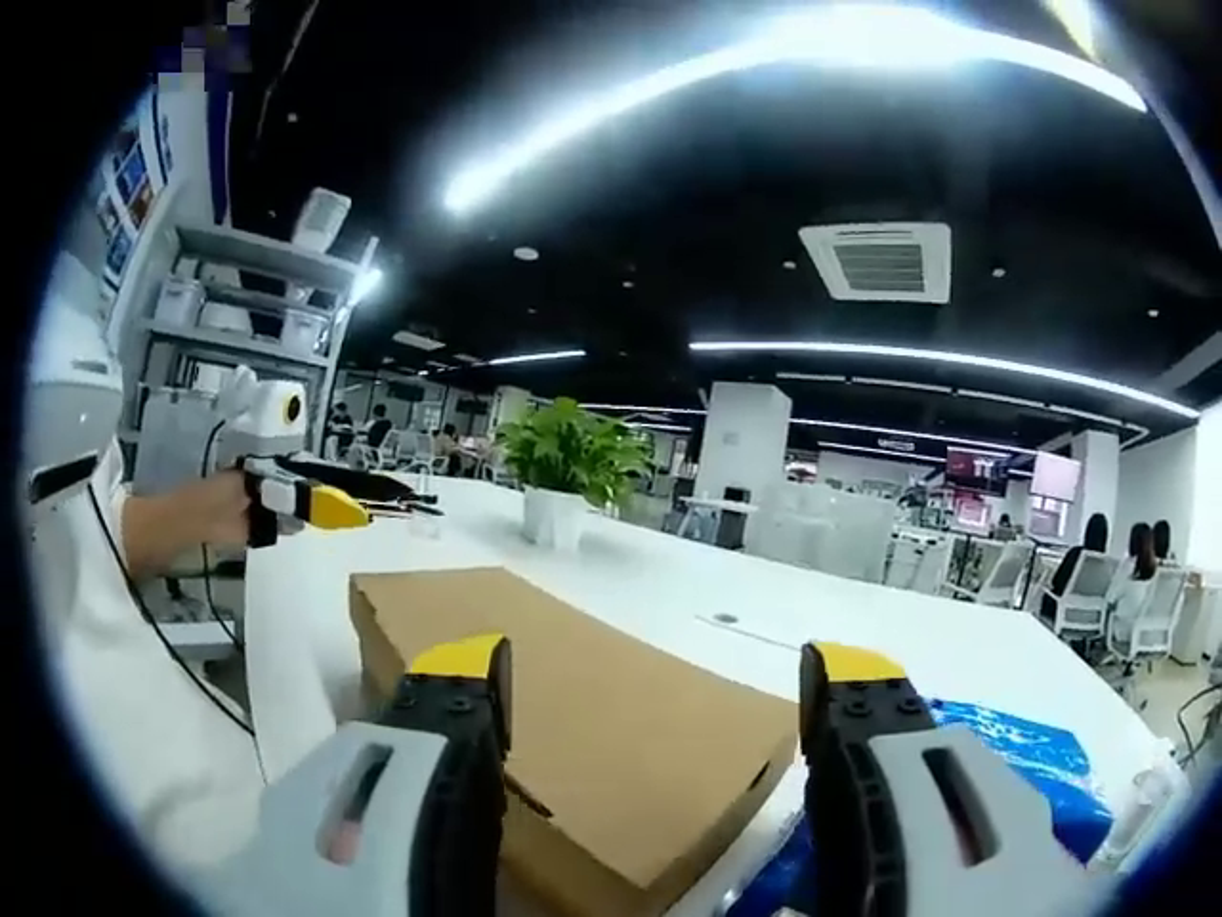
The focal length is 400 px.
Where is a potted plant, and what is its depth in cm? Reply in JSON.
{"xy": [575, 459], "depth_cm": 83.5}
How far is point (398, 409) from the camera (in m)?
5.069
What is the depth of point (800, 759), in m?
0.240
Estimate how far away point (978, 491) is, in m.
2.465
